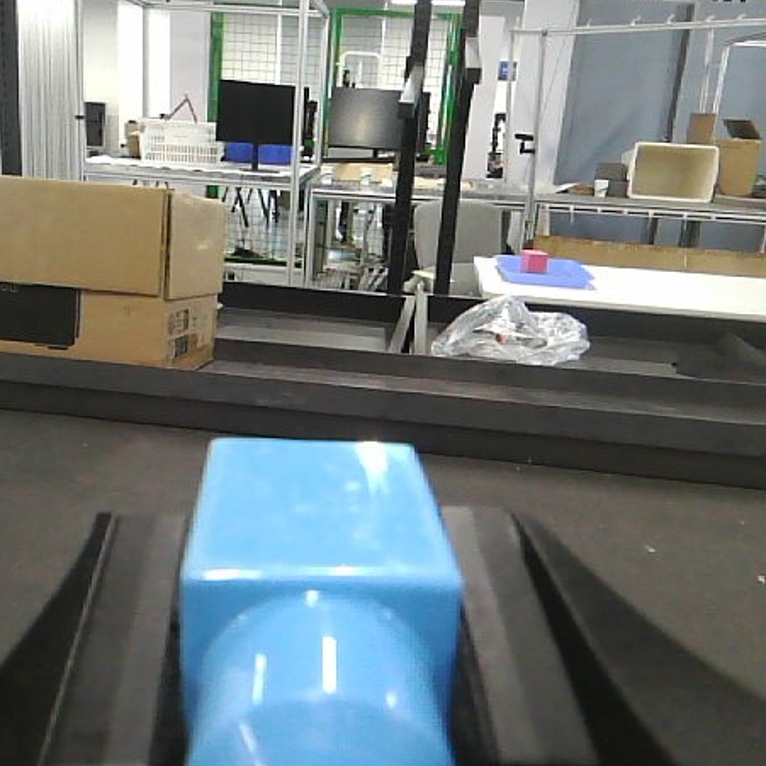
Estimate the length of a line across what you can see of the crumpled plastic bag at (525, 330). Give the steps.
True span: about 25.3 cm
Edge pixels: (451, 324), (588, 336)
Span in the image = sqrt((588 - 451)^2 + (336 - 324)^2) = 138 px
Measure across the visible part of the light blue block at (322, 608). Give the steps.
True span: about 2.9 cm
Edge pixels: (179, 608), (461, 608)
Span in the image = 461 - 179 = 282 px
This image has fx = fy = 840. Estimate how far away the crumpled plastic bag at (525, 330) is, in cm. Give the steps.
Depth = focal length * true span / span in the image = 840 * 25.3 / 138 = 154.0 cm
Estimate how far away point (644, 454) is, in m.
0.936
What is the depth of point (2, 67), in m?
1.936
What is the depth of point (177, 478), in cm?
88.1
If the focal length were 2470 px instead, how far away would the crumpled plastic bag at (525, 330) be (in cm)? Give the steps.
Depth = focal length * true span / span in the image = 2470 * 25.3 / 138 = 452.8 cm
